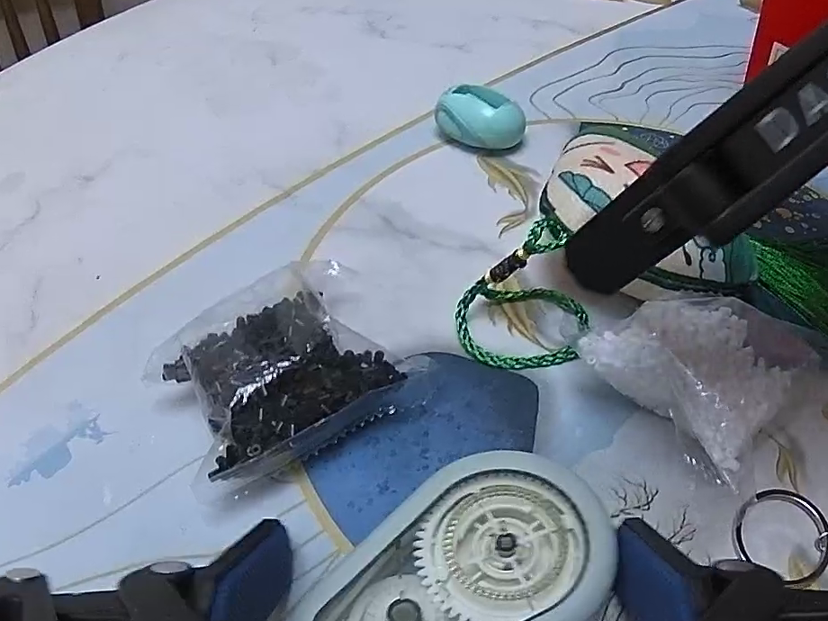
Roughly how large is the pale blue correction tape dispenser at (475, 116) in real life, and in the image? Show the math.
Physical span ~ 3.8 cm
Opposite edges: (435, 106), (525, 129)
Span in the image = sqrt((525 - 435)**2 + (129 - 106)**2) = 93 px
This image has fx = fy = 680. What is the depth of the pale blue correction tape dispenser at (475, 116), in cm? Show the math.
Depth = focal length * physical span / span in the image = 680 * 3.8 / 93 = 27.8 cm
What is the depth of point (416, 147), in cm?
27.8
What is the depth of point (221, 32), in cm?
36.9
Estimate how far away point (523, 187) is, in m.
0.260
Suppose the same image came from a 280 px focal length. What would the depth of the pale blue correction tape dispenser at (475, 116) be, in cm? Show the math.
Depth = focal length * physical span / span in the image = 280 * 3.8 / 93 = 11.4 cm
